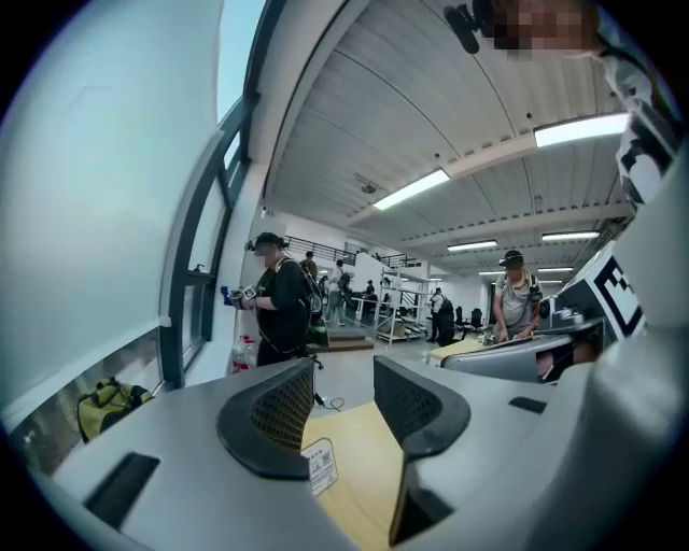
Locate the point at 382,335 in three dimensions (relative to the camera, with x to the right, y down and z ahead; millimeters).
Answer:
(1018, 1391, 3956)

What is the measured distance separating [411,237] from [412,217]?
3.475ft

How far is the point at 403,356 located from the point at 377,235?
295.0cm

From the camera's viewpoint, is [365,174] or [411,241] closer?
[365,174]

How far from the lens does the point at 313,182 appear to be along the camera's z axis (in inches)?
96.65

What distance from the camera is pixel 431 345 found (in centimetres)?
363.0

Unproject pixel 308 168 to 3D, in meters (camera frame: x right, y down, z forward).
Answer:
(-0.512, -1.688, 2.133)

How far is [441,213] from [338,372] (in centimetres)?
331.0

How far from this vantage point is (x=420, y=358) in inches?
109.49

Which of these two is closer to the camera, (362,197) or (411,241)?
(362,197)

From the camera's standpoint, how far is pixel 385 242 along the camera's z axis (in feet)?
13.913

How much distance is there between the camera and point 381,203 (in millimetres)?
2268

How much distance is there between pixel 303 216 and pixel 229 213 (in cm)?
189.5

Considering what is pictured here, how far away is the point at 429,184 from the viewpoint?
63.90 inches

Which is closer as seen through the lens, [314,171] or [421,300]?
[314,171]

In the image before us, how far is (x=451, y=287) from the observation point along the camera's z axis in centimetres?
478.3

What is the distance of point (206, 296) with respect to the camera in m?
1.399
